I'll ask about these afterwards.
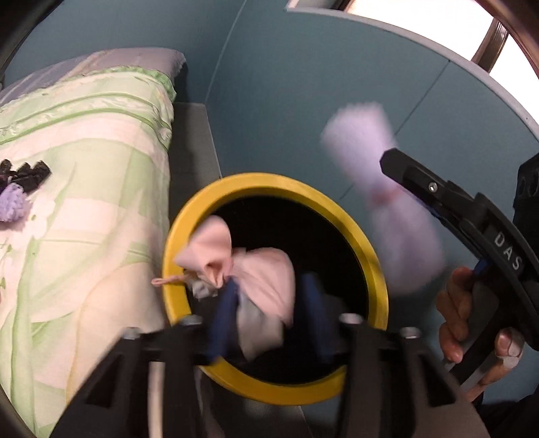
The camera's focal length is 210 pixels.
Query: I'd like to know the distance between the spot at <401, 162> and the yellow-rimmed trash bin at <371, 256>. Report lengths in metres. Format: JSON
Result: {"estimate_m": 0.193}
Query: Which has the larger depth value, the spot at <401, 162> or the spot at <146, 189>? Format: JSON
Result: {"estimate": "spot at <146, 189>"}
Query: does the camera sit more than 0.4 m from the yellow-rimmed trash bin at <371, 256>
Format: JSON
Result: {"estimate": false}
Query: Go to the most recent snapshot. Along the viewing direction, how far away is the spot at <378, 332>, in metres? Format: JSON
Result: {"estimate_m": 0.072}
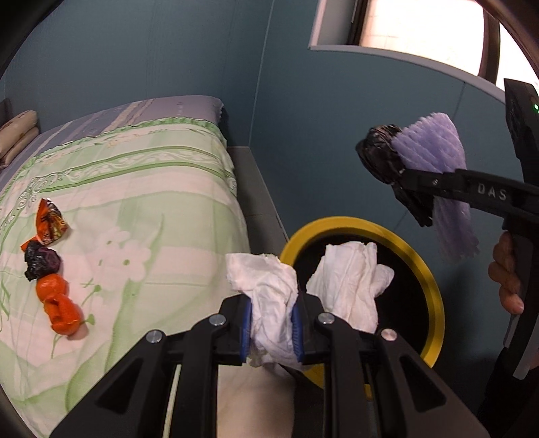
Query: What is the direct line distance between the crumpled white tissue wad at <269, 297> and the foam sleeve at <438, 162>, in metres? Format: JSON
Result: {"estimate_m": 0.159}
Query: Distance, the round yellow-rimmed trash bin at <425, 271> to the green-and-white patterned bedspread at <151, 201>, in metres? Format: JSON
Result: {"estimate_m": 0.470}
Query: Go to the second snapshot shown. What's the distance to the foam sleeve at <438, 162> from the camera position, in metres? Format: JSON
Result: {"estimate_m": 0.117}
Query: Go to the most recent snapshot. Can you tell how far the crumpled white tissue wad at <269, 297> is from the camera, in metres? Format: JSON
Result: {"estimate_m": 0.092}
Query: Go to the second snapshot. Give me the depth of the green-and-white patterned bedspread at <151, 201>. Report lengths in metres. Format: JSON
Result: {"estimate_m": 0.306}
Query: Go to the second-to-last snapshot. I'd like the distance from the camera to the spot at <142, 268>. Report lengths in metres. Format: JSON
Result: {"estimate_m": 0.186}
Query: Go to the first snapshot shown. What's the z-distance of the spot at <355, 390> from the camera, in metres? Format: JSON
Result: {"estimate_m": 0.043}
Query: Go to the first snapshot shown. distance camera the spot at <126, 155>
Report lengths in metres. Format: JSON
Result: {"estimate_m": 0.235}
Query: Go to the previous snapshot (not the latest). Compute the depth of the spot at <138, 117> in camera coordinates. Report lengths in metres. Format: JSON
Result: {"estimate_m": 0.292}
